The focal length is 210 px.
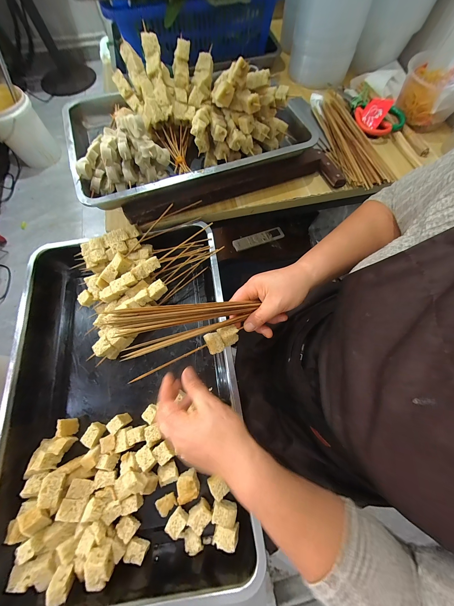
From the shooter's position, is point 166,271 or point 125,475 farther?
point 166,271

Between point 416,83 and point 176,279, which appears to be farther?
point 416,83

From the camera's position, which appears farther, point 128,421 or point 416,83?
point 416,83

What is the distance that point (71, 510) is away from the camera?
1.023 ft

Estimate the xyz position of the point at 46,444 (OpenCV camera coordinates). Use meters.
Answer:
(-0.308, 0.241, 0.360)

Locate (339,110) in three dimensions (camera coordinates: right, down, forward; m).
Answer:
(0.302, -0.516, 0.565)

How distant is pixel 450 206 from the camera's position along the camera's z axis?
189 mm

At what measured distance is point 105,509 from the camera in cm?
31.7

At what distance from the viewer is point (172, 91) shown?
1.411 feet

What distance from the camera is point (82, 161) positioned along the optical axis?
37.8cm

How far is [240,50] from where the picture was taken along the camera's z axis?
63.9cm

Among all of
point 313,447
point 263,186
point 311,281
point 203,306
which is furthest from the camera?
point 263,186

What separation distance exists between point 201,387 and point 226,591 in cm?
24.6

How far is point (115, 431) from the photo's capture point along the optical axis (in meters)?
0.36

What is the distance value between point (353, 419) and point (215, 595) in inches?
10.93

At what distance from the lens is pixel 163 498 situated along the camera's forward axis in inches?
13.35

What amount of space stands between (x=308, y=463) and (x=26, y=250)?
171.3cm

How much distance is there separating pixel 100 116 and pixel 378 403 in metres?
0.78

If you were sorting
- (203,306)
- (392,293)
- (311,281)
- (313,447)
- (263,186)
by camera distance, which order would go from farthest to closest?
(263,186) → (313,447) → (311,281) → (203,306) → (392,293)

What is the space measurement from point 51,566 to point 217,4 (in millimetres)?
1098

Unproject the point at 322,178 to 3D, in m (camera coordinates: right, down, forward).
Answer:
(0.229, -0.297, 0.505)

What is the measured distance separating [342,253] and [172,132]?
41.2 cm

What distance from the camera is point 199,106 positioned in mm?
417
